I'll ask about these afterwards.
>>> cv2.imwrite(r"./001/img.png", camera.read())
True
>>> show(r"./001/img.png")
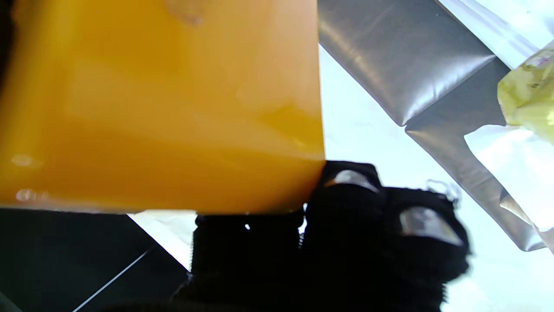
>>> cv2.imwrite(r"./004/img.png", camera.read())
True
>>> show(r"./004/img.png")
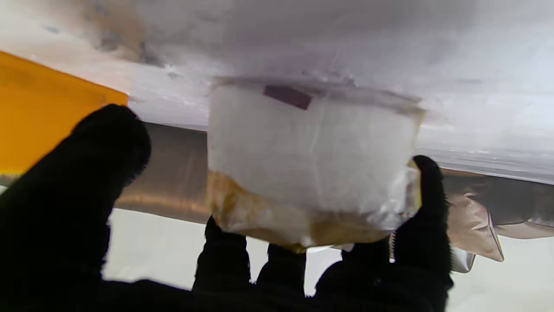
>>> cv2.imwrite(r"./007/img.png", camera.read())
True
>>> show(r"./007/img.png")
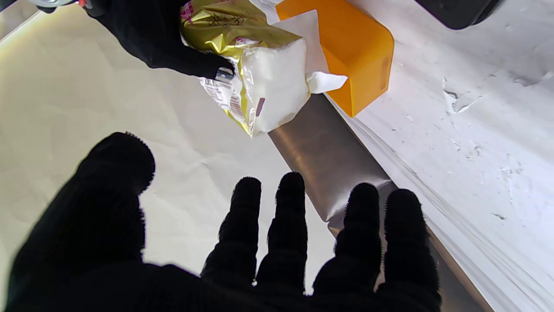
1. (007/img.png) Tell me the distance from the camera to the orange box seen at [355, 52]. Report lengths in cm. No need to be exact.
That's 25 centimetres.
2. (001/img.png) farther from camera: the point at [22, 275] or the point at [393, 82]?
The point at [22, 275] is further away.
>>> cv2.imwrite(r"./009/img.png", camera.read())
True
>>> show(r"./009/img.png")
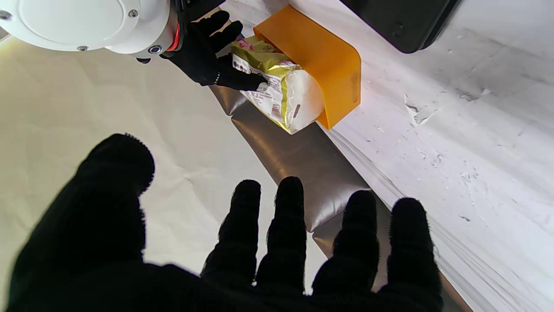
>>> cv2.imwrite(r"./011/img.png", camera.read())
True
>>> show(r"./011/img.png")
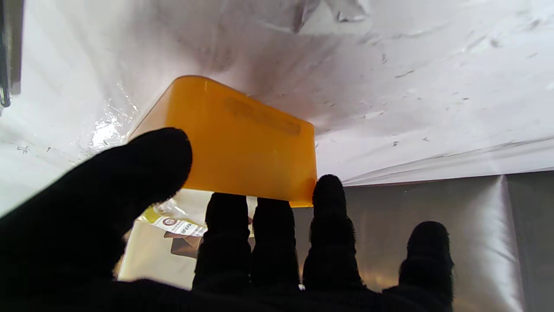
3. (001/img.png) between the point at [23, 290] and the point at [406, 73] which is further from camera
The point at [23, 290] sits farther back.
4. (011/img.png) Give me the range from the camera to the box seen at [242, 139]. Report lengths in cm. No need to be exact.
Roughly 12 centimetres.
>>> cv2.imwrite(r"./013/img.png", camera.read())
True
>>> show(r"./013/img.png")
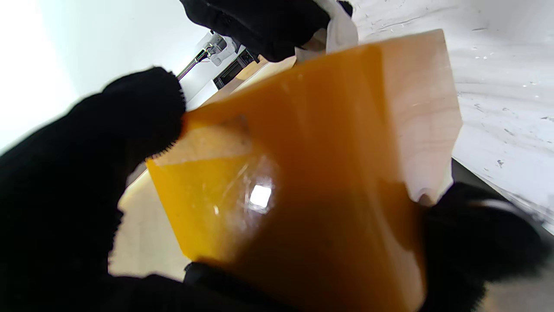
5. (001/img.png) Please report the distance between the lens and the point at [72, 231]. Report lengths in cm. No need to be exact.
Depth: 202 centimetres.
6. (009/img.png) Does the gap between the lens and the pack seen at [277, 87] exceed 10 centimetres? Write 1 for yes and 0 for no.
1
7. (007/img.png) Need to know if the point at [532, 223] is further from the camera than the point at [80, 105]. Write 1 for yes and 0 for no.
0
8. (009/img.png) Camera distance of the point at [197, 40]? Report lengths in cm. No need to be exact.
About 26 centimetres from the camera.
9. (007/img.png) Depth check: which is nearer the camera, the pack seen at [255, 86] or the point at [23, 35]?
The pack seen at [255, 86] is closer to the camera.
